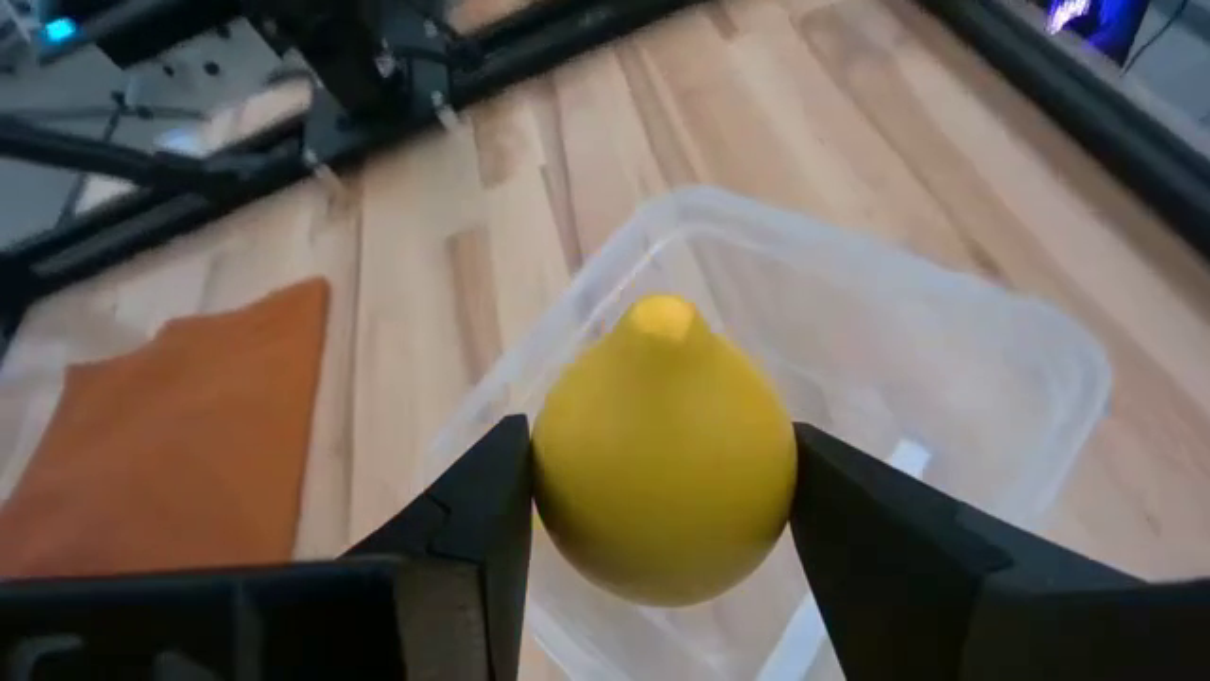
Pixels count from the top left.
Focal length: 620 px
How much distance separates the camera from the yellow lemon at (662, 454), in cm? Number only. 8.2
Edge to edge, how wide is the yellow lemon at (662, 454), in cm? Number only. 4.2
